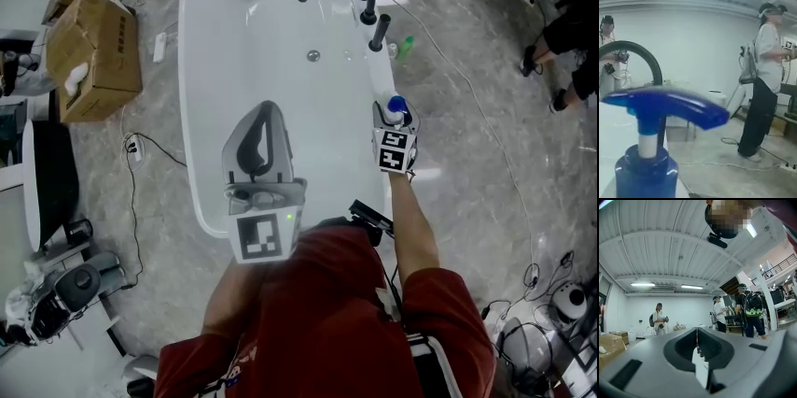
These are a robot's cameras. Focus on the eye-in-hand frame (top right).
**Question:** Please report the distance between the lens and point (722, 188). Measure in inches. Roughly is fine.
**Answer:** 43 in

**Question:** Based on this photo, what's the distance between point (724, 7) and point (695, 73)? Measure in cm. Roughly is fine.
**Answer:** 165 cm

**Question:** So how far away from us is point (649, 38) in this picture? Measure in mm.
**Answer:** 3170 mm

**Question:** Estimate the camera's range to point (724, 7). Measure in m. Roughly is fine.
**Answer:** 3.28 m

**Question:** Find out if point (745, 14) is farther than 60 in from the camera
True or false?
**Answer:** true

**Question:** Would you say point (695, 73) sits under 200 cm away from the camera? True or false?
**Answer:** false

